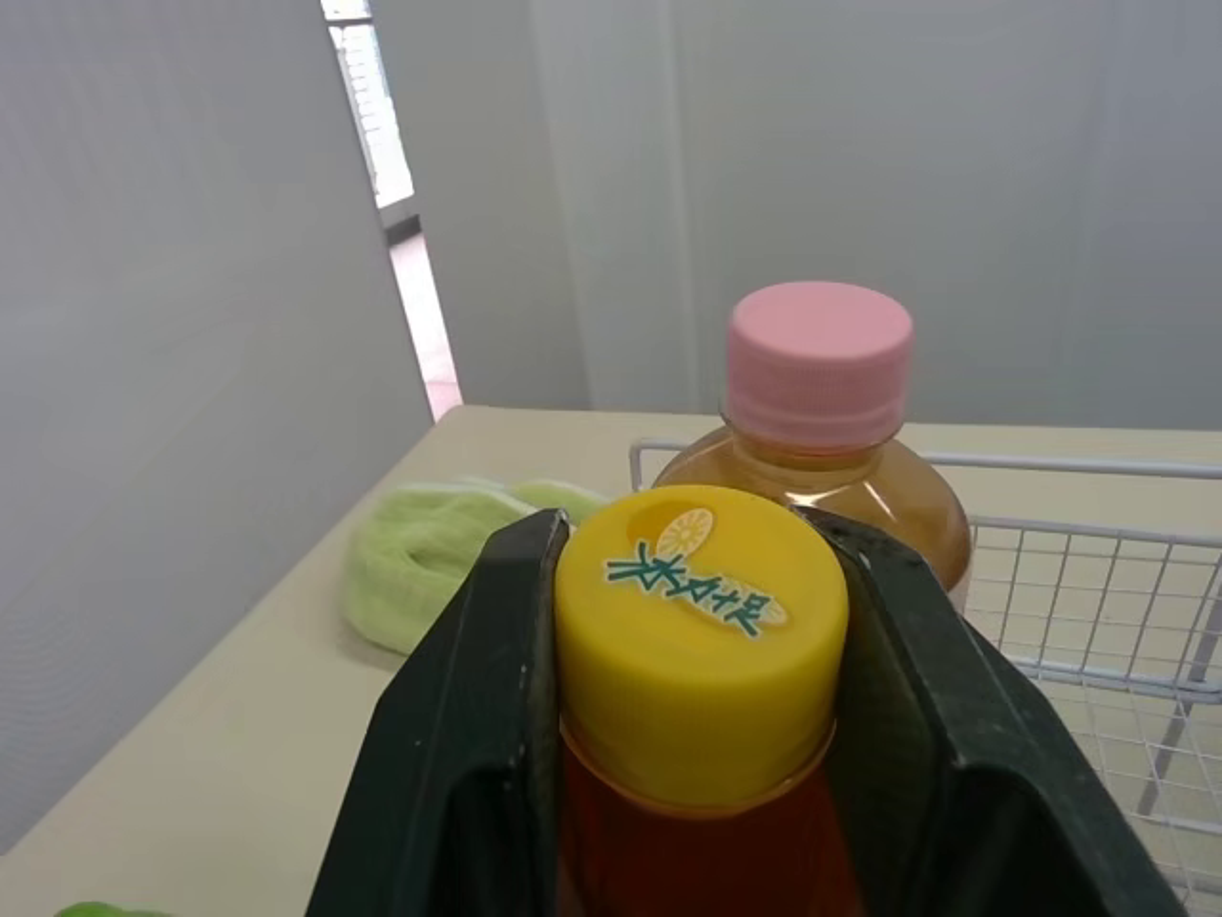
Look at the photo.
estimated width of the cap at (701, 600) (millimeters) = 27
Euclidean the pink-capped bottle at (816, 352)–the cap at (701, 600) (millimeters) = 36
